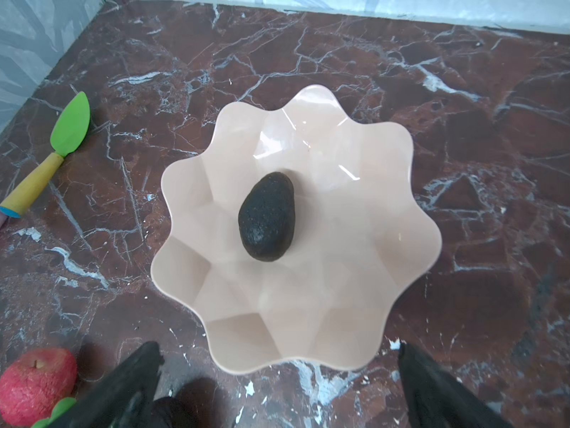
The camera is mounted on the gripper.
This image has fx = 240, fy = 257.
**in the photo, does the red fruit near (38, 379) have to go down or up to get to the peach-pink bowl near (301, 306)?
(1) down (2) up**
2

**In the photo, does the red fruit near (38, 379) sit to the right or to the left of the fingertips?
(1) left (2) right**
1

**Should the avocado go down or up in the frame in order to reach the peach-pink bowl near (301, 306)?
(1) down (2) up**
1

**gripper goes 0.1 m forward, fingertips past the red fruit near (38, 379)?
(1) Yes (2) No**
1

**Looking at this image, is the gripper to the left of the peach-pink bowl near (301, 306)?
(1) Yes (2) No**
1

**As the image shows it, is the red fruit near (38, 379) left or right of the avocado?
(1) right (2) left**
2

